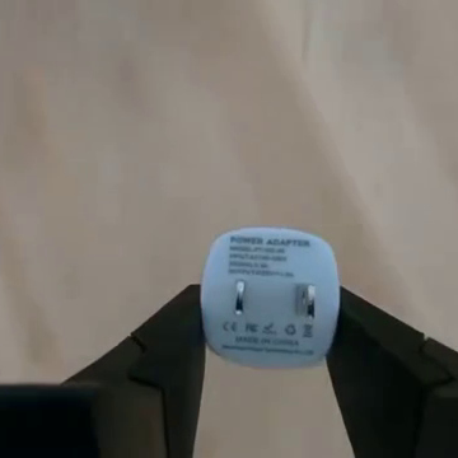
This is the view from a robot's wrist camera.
How wide is the small white power adapter seen at (272, 295) where the fingers would close on it?
Close to 2.9 cm.
how far away is the small white power adapter seen at (272, 295) from the camera in this shot
8.7 cm from the camera.
